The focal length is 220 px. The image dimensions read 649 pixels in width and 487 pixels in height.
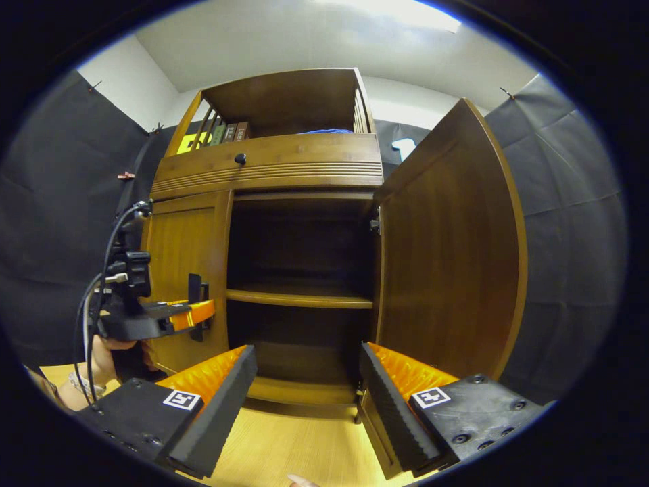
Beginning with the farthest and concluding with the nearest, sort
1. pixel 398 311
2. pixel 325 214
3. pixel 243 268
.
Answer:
pixel 243 268 → pixel 325 214 → pixel 398 311

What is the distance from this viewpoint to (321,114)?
0.73 m

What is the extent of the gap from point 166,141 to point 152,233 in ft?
3.20

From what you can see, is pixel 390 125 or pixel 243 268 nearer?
pixel 243 268

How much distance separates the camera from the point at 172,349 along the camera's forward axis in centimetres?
32.7

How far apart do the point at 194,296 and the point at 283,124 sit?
840 mm

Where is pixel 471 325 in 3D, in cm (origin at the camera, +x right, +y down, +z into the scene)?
(11.9, 7.2, 13.2)

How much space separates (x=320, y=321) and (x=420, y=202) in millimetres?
623

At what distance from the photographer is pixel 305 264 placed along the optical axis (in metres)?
0.69

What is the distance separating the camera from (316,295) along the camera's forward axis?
43.1cm

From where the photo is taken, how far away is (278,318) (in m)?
0.72

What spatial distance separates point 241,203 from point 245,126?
49.8cm

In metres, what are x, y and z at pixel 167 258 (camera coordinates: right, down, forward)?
(-0.316, 0.033, 0.355)

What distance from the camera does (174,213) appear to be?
36.7 centimetres

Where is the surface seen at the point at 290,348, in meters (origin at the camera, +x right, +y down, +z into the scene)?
(-0.120, 0.444, 0.710)

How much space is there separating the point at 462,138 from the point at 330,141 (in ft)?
0.97

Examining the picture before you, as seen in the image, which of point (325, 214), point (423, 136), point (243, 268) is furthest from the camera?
point (423, 136)

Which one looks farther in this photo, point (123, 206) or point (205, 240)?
point (123, 206)

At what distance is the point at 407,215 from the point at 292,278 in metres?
0.50

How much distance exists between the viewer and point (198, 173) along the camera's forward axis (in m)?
0.38

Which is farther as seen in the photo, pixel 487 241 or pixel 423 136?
pixel 423 136

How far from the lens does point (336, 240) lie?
27.80 inches

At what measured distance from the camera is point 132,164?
30.39 inches
